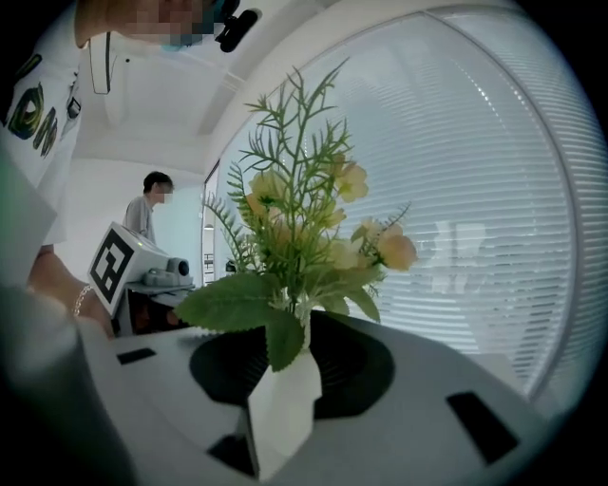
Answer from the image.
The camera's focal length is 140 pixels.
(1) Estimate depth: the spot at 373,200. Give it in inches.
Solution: Around 16.7 inches.
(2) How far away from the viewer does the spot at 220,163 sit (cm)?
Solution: The spot at 220,163 sits about 148.5 centimeters away.
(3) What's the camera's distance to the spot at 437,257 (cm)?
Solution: Looks like 30.1 centimeters.
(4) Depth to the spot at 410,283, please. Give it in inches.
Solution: Looks like 13.6 inches.
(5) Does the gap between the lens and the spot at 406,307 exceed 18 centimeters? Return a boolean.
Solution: true
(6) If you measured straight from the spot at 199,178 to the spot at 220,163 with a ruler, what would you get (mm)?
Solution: 975 millimeters
